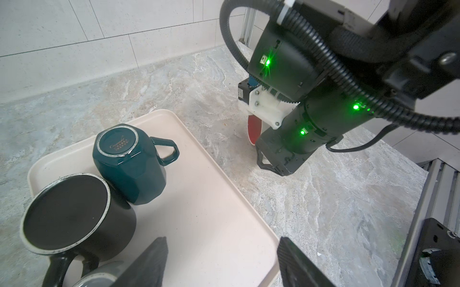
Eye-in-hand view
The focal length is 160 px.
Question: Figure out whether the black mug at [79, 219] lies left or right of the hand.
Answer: Left, judging by the image.

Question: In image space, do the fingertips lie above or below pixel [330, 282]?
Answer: The fingertips appear above pixel [330, 282] in the camera image.

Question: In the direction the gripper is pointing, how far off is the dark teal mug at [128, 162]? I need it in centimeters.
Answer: 10.3 centimeters ahead.

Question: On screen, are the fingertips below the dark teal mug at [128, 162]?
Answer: Yes.

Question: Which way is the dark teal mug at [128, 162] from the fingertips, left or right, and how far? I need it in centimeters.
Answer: Should be 11.3 centimeters left.

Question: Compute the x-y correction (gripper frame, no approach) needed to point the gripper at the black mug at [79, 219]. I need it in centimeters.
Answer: You'd move 14.8 centimeters left and 4.6 centimeters down.

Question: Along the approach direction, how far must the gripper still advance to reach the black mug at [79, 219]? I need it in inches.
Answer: 2.2 inches ahead.

